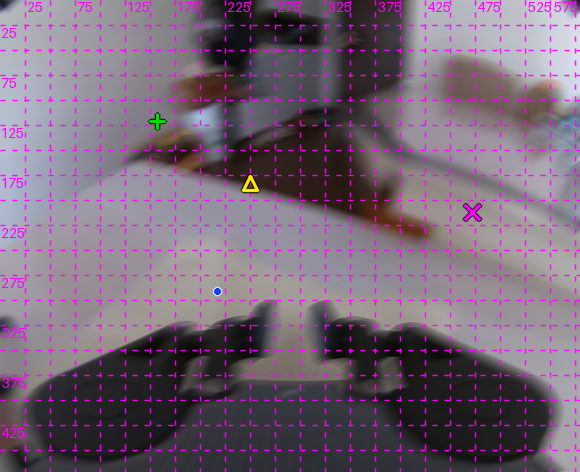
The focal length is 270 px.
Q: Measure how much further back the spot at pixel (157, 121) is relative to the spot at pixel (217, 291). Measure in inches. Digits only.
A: 56.1
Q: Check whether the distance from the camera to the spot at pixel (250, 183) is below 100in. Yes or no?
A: Yes.
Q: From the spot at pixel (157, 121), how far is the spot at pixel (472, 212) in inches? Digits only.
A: 80.3
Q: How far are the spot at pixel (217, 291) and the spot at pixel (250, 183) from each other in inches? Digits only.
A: 61.9
